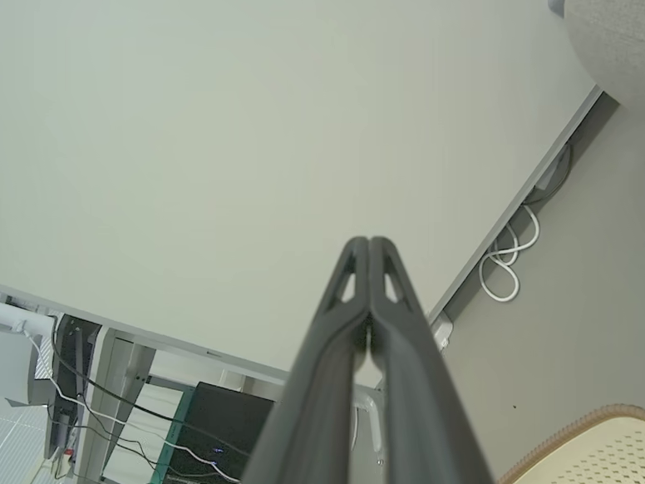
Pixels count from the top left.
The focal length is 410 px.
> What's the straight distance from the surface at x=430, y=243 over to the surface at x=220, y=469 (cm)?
165.4
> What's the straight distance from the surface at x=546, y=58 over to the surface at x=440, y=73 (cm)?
17.7
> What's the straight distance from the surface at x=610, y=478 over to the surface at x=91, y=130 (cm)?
90.3
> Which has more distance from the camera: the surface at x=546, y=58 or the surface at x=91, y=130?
surface at x=91, y=130
